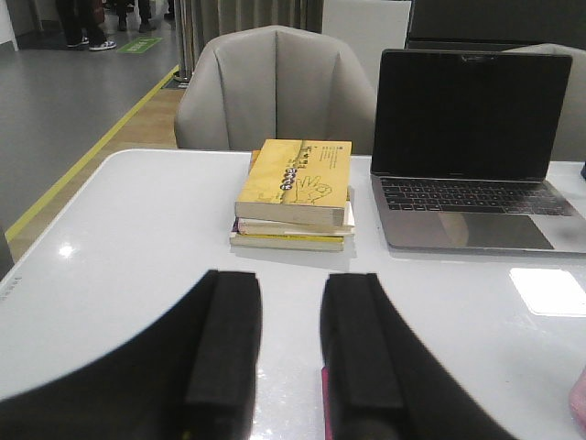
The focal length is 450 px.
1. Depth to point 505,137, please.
The depth of point 505,137 is 75.1 cm.
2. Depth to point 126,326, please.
The depth of point 126,326 is 48.0 cm.
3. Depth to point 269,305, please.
The depth of point 269,305 is 51.3 cm.
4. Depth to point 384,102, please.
The depth of point 384,102 is 73.0 cm.
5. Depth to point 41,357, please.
The depth of point 41,357 is 44.2 cm.
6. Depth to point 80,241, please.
The depth of point 80,241 is 60.1 cm.
